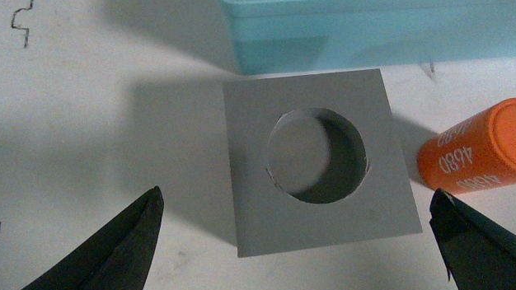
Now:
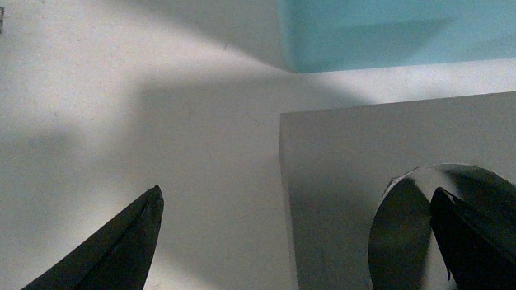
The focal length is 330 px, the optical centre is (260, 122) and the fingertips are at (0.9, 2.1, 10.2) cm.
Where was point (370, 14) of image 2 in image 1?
[280, 32]
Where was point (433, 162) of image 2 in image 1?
[302, 107]
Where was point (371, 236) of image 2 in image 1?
[270, 150]
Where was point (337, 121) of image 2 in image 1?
[253, 87]
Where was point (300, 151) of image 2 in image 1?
[232, 105]
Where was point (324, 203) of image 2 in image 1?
[245, 133]
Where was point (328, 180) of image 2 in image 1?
[247, 121]
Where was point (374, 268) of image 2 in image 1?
[273, 168]
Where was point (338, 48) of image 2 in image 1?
[265, 54]
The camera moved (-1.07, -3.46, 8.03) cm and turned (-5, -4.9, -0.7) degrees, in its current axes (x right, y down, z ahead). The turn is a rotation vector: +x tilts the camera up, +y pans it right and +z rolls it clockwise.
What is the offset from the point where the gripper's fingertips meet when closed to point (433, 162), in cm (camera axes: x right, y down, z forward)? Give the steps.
In image 1: (302, 107)
Lens distortion: small
Without the rotation = (302, 107) rotated by (5, 4.9, 0.7) degrees = (332, 78)
Disparity in x = 332 - 433 = -101 px
Pixels from centre = 332 - 260 = 72 px
Depth = (focal length * move right - pixels from centre * move ahead) / disparity = (330 * (-1.07) - 72 * 8.03) / (-101) = (-353.1 - 578.16) / (-101) = -931.26 / (-101) = 9.2 cm
Right of the camera = (x - centre x) * depth / focal length = (433 - 260) * 9.2 / 330 = 4.8 cm
Down from the camera = (y - centre y) * depth / focal length = (162 - 122) * 9.2 / 330 = 1.1 cm
Offset = (right, down, depth) - fingertips = (4.8, 1.1, 9.2) - (0.9, 2.1, 10.2) = (3.9, -1.0, -1.0) cm
Between the fingers? maybe
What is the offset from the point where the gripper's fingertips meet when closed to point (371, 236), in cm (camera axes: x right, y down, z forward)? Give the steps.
In image 1: (270, 150)
Lens distortion: small
Without the rotation = (270, 150) rotated by (5, 4.9, 0.7) degrees = (298, 121)
Disparity in y = 121 - 236 = -115 px
Pixels from centre = 121 - 122 = -1 px
Depth = (focal length * move down - pixels from centre * move ahead) / disparity = (330 * (-3.46) - (-1) * 8.03) / (-115) = (-1141.8 - (-8.03)) / (-115) = -1133.77 / (-115) = 9.9 cm
Right of the camera = (x - centre x) * depth / focal length = (371 - 260) * 9.9 / 330 = 3.3 cm
Down from the camera = (y - centre y) * depth / focal length = (236 - 122) * 9.9 / 330 = 3.4 cm
Offset = (right, down, depth) - fingertips = (3.3, 3.4, 9.9) - (0.9, 2.1, 10.2) = (2.4, 1.3, -0.3) cm
Between the fingers? maybe
